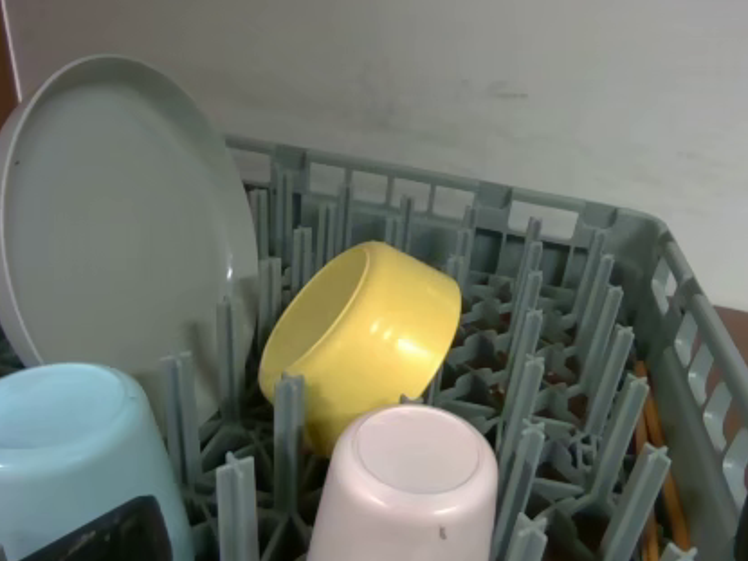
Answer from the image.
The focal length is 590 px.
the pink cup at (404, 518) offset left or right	1.6 cm to the left
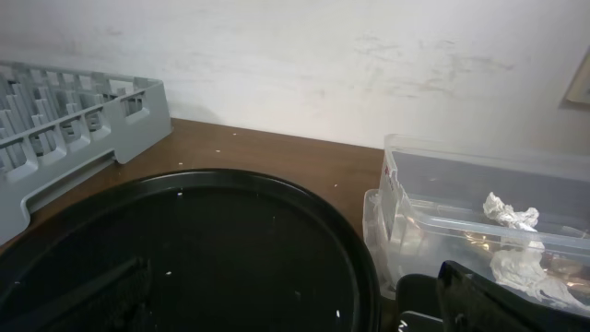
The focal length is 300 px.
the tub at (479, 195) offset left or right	26.6 cm to the right
